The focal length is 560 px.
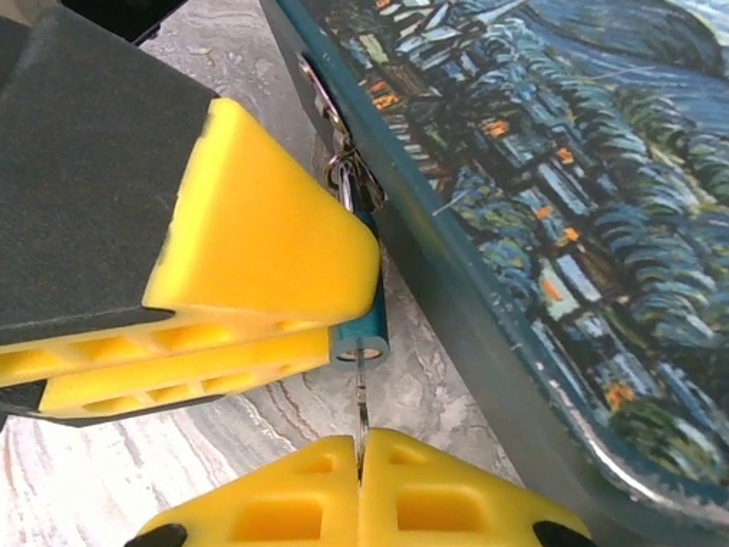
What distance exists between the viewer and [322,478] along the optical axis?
76mm

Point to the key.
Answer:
(359, 411)

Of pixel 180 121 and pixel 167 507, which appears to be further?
pixel 167 507

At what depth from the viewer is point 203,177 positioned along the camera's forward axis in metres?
0.076

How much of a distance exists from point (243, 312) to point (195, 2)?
8.75 inches

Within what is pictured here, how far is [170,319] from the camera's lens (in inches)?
3.18

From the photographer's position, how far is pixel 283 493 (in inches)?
2.87

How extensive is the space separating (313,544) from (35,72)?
0.066 meters

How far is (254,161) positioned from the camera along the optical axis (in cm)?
8.2

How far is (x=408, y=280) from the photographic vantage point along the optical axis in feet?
0.495

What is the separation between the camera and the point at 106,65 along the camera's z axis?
7.2 centimetres

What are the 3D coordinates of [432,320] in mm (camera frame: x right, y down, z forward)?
(17, 12, 143)

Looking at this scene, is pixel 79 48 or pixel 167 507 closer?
pixel 79 48

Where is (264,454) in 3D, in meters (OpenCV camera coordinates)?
(-0.027, 0.048, 0.150)

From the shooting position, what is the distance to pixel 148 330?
0.083 meters

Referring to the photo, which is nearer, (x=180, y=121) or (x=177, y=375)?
(x=180, y=121)

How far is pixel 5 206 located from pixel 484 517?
0.068 metres

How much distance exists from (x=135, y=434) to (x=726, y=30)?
17.4 centimetres
